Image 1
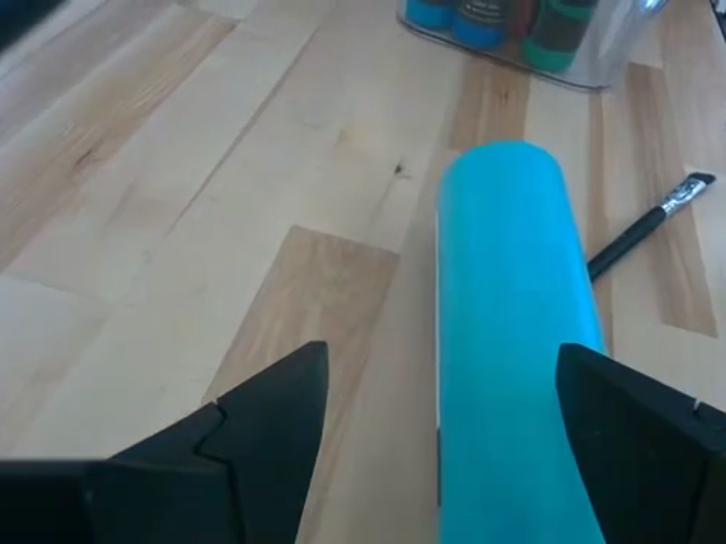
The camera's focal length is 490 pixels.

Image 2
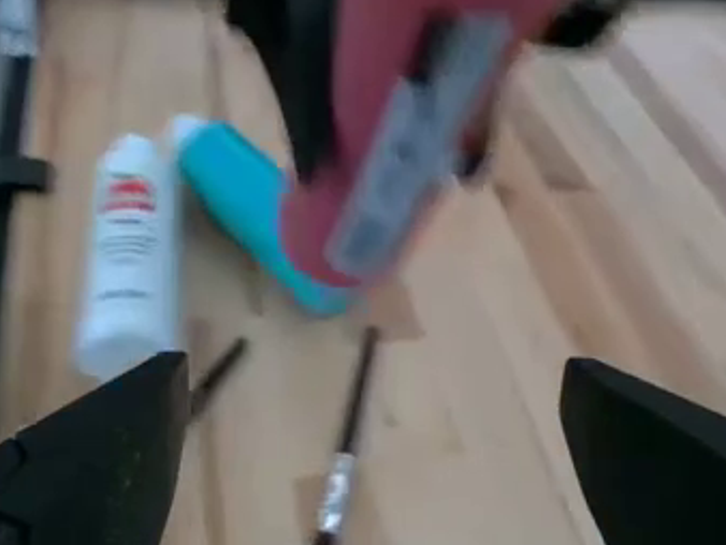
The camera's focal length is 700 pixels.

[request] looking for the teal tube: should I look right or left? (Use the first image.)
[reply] Right
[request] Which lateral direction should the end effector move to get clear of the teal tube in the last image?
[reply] Right
